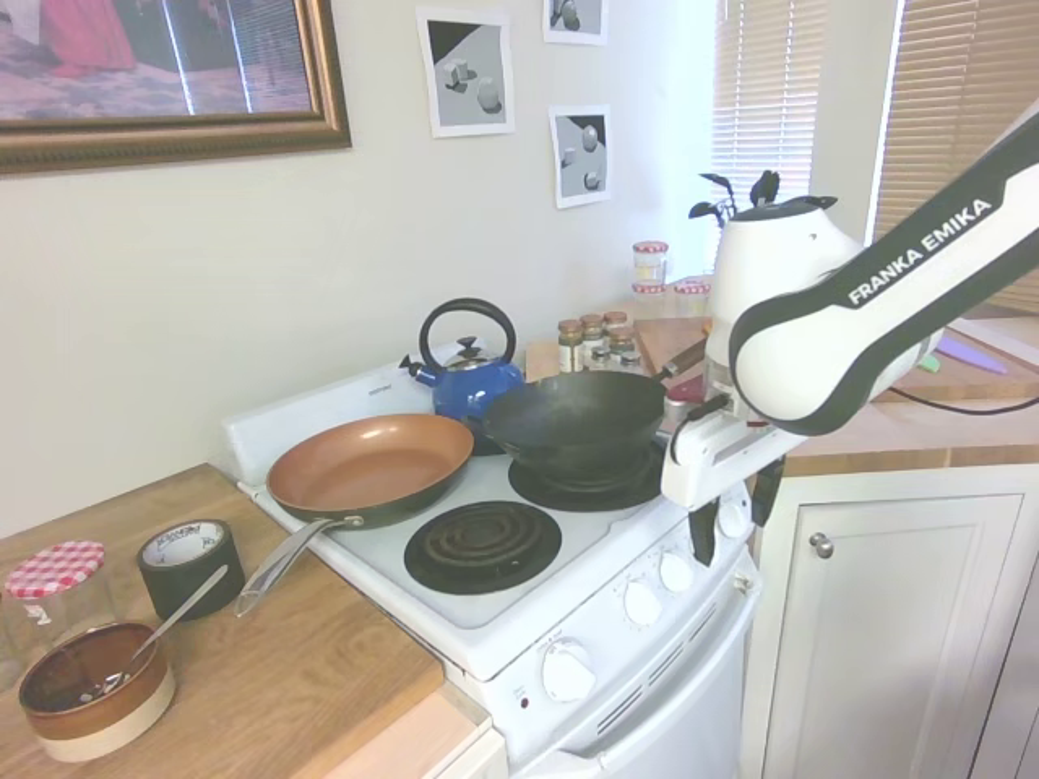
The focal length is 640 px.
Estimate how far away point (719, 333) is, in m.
0.56
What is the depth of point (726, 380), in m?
0.56
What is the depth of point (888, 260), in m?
0.36
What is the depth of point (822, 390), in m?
0.41
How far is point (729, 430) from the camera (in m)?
0.56
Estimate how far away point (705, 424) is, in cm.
56.3
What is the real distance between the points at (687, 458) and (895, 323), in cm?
22.3
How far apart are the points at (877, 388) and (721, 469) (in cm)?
18.5
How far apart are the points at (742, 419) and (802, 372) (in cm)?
17.1
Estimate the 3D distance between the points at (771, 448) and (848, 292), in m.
0.27
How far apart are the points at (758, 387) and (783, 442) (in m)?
0.23
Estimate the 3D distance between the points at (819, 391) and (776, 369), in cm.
2.9
